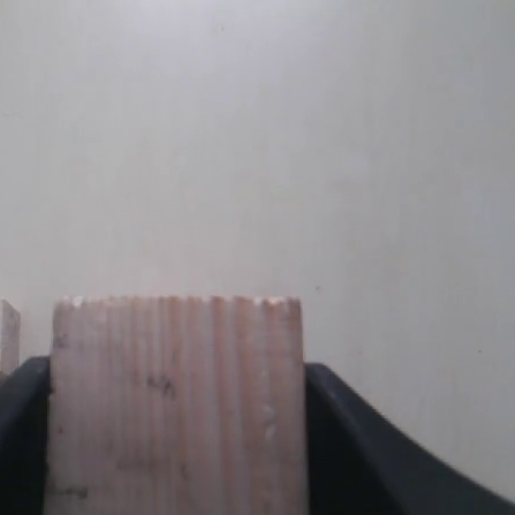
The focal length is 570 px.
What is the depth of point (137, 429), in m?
0.087
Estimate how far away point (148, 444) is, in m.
0.083
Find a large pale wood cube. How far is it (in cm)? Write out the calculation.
Position in the image: (176, 452)
Edge pixels: (50, 425), (303, 425)
Span in the image = 303 - 50 = 253 px
True span ≈ 4.5 cm
Distance from the camera = focal length × true span / span in the image = 570 × 4.5 / 253 = 10.1 cm
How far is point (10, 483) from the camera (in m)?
0.085
